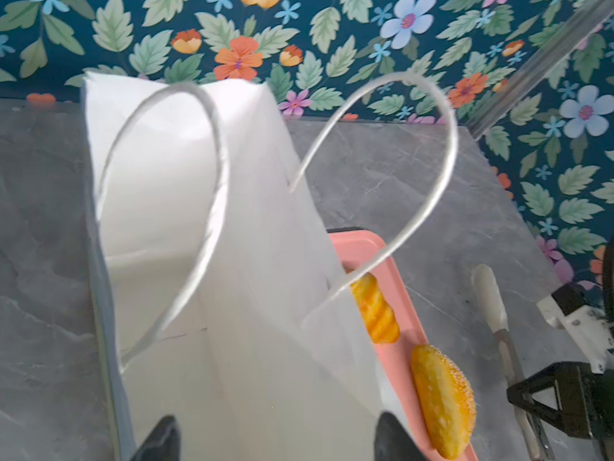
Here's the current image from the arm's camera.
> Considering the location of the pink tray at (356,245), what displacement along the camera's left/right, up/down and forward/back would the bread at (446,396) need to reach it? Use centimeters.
left 7.6 cm, up 14.8 cm and forward 13.1 cm
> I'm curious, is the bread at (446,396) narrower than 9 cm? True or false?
true
